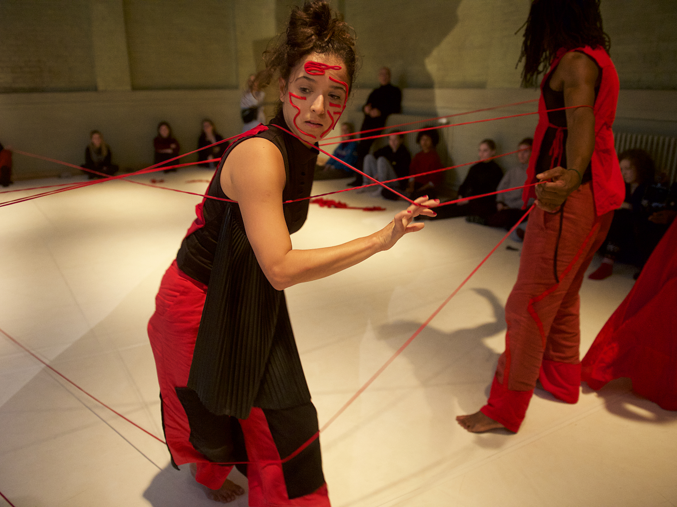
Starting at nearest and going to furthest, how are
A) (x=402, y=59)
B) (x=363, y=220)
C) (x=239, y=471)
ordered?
1. (x=239, y=471)
2. (x=363, y=220)
3. (x=402, y=59)

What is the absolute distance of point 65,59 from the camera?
27.6ft

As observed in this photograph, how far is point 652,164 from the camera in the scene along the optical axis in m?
4.18

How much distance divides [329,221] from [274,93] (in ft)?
20.1

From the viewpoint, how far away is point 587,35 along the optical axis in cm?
178

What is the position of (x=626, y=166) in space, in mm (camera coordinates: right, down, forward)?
(2419, -728, 4188)

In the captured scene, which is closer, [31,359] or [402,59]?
[31,359]

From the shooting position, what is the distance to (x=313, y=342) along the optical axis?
2.77 metres

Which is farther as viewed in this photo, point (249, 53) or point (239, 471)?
point (249, 53)

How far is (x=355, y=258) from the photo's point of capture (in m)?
1.15

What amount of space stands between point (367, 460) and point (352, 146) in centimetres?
657

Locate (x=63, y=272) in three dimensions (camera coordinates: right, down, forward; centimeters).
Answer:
(-213, 15, 388)

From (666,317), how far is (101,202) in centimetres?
611

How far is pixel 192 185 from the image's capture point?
7436mm

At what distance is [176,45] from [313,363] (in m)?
8.67

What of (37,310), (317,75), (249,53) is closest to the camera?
(317,75)

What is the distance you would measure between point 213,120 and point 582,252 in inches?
353

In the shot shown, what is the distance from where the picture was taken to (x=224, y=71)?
10.00 m

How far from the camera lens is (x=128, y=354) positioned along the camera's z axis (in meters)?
2.65

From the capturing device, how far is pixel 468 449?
1.96 meters

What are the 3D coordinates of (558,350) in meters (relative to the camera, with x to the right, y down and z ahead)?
(0.98, 0.43, 2.22)

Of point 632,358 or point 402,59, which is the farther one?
point 402,59

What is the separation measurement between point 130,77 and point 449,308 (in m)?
8.07
